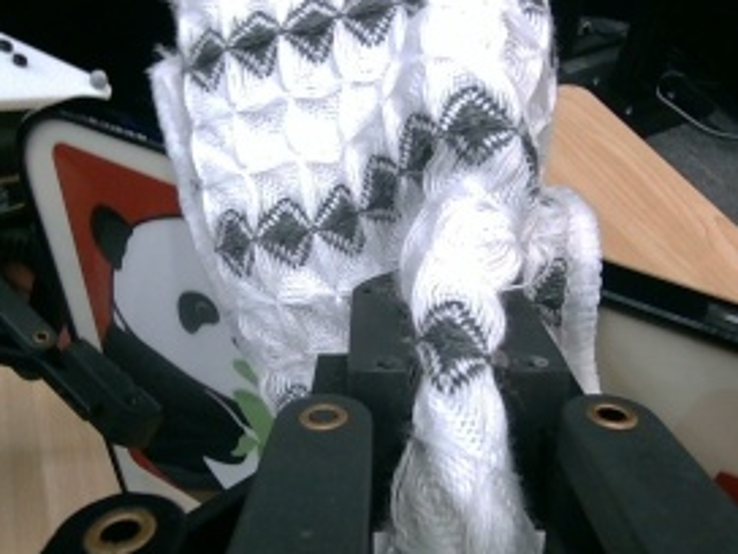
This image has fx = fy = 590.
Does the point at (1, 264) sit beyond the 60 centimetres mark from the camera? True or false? false
